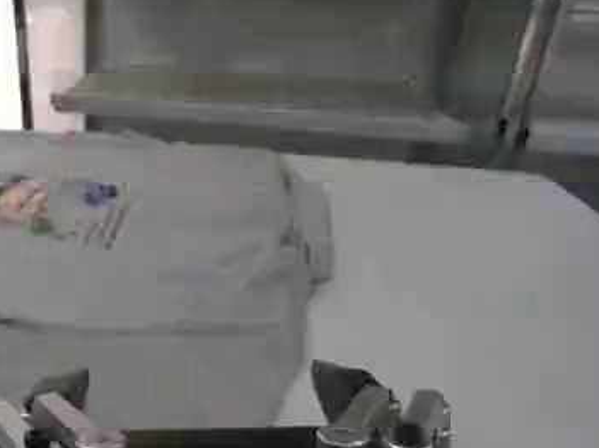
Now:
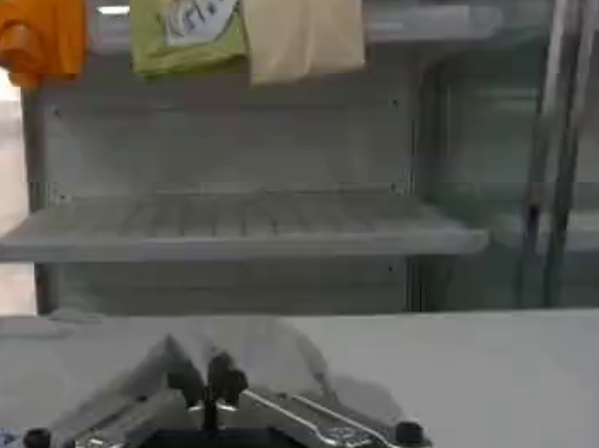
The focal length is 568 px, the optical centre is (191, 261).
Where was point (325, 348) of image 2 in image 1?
[297, 170]
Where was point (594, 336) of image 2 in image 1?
[476, 182]
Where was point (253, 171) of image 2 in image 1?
[285, 55]
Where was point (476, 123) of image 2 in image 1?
[486, 29]
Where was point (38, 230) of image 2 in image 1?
[95, 88]
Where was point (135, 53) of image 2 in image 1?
out of view
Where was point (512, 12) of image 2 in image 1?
out of view
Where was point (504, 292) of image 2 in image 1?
hidden
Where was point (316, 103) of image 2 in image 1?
out of view
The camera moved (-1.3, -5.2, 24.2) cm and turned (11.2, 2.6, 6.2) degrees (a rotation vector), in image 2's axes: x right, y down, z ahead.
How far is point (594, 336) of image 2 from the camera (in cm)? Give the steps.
In image 1: (476, 182)
Lens distortion: too large to triangulate
Depth by eye ~ 41.9 cm
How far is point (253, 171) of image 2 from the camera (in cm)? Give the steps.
In image 1: (285, 55)
Lens distortion: small
With the camera's turn undone = (285, 55) rotated by (-11.2, -2.6, -6.2) degrees = (239, 167)
Shift in x = 239 - 253 = -14 px
Pixels from centre = 239 - 191 = 48 px
Depth = (focal length * move right - pixels from centre * move ahead) / shift = (568 * (-1.3) - 48 * 24.2) / (-14) = (-738.4 - 1161.6) / (-14) = -1900 / (-14) = 135.7 cm
